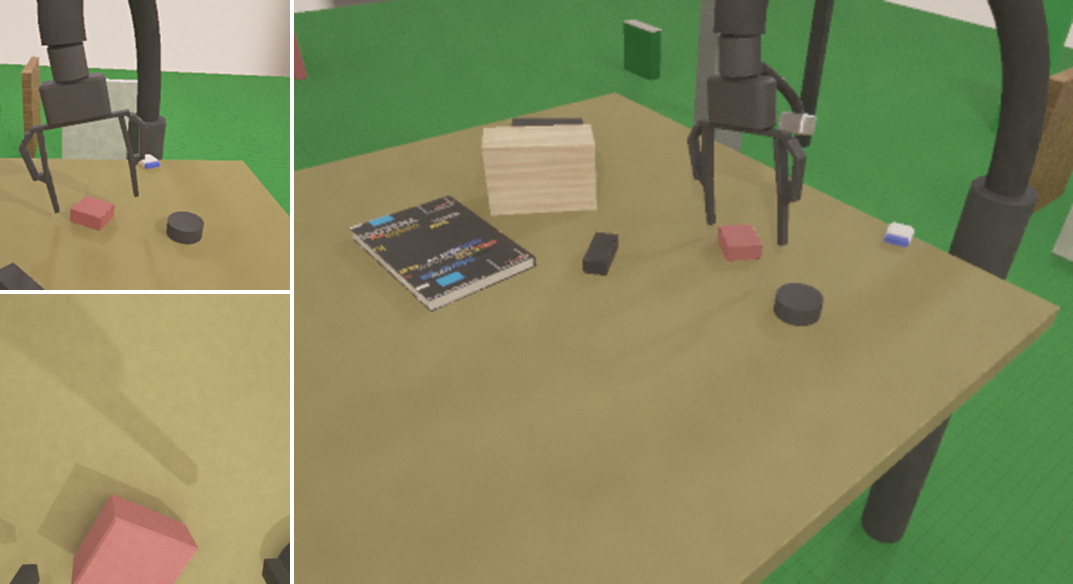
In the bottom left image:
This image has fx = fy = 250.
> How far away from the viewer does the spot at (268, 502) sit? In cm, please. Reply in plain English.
That's 15.6cm.
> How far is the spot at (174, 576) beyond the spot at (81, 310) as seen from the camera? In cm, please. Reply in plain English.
About 2.7cm further away.
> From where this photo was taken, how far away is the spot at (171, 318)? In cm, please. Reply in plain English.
Roughly 11.1cm from the viewpoint.
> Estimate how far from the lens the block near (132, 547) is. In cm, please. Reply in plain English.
It's 11.9cm away.
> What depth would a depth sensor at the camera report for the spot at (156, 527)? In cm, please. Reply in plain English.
Its depth is about 12.4cm.
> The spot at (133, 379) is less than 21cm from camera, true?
yes
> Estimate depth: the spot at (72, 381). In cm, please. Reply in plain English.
The spot at (72, 381) sits about 11.1cm away.
